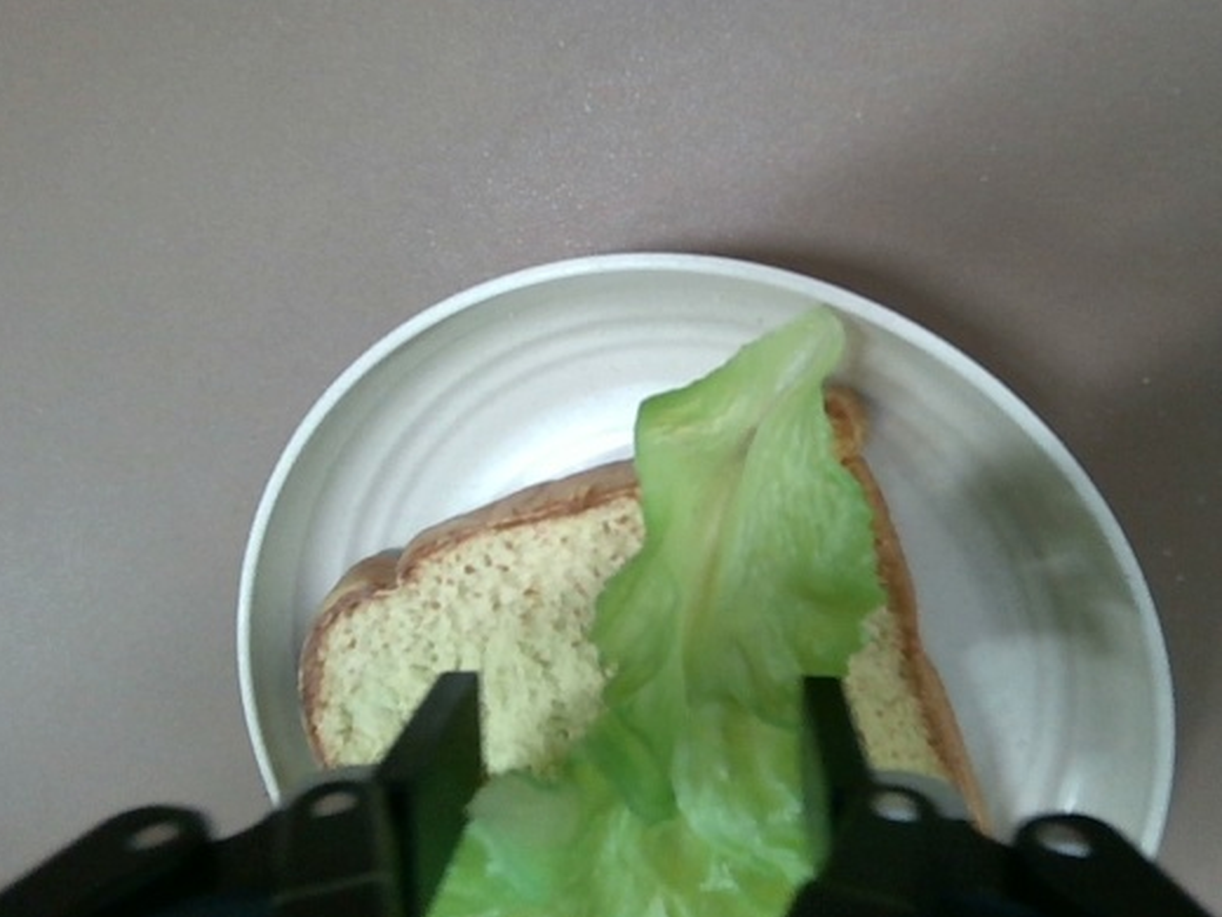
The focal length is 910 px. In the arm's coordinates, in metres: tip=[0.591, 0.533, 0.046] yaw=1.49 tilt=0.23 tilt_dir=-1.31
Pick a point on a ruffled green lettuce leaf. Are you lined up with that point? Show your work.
Ruffled green lettuce leaf: at (748, 527)
Where the gripper would land: (646, 722)
Error right in the image ≈ 0.019 m
Error up in the image ≈ 0.039 m
Image right, in the arm's axes = (cos(yaw), sin(yaw)) = (cos(1.49), sin(1.49)) = (0.081, 0.997)
Image up, in the arm's axes = (-sin(yaw), cos(yaw)) = (-0.997, 0.081)
Move = error right × image right + error up × image up = 0.019 × (0.081, 0.997) + 0.039 × (-0.997, 0.081) = (-0.037, 0.022) m
Goal = tip + move = (0.591, 0.533) + (-0.037, 0.022) = (0.554, 0.555) m
Distance to move = √((-0.037)² + 0.022²) = 0.043 m
Lined up (within 0.02 m)? 0.043 ≥ 0.02, so no
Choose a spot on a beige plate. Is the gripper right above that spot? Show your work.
Beige plate: at (536, 332)
Where the gripper would land: (646, 722)
Error right in the image ≈ -0.031 m
Error up in the image ≈ 0.066 m
Image right, in the arm's axes = (cos(yaw), sin(yaw)) = (cos(1.49), sin(1.49)) = (0.081, 0.997)
Image up, in the arm's axes = (-sin(yaw), cos(yaw)) = (-0.997, 0.081)
Move = error right × image right + error up × image up = -0.031 × (0.081, 0.997) + 0.066 × (-0.997, 0.081) = (-0.068, -0.026) m
Goal = tip + move = (0.591, 0.533) + (-0.068, -0.026) = (0.523, 0.507) m
Distance to move = √((-0.068)² + (-0.026)²) = 0.073 m
Lined up (within 0.02 m)? 0.073 ≥ 0.02, so no
